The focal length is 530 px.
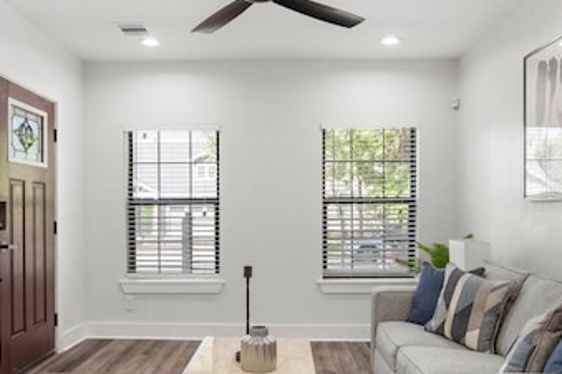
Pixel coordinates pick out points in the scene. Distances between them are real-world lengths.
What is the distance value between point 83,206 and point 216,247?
4.36ft

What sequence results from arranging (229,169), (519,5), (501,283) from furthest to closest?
(229,169) → (519,5) → (501,283)

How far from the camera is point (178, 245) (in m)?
5.08

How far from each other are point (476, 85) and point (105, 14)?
3037 mm

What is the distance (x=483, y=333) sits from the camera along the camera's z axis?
2.94 m

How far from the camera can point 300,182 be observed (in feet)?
16.5

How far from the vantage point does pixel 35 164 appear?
13.5 ft

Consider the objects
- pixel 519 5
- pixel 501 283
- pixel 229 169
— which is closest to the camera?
pixel 501 283

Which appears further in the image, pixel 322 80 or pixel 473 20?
pixel 322 80

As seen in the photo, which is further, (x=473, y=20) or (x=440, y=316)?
(x=473, y=20)

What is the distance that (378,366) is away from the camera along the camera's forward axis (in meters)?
3.46

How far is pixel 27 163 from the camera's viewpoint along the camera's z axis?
156 inches

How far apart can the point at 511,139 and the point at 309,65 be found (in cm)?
201

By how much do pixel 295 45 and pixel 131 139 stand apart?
5.96ft

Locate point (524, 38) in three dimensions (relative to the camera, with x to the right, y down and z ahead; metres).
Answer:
(1.65, -1.00, 3.68)

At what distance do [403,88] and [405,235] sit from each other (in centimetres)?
140

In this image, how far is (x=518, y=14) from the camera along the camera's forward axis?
3.80 m

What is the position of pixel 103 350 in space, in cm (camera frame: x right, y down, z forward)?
(-155, 142, 457)

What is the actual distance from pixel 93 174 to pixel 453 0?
11.4ft

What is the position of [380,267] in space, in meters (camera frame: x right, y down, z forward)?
(0.94, 0.77, 5.09)

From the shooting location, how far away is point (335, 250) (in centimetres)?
507

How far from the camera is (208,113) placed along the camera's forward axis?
5.04m
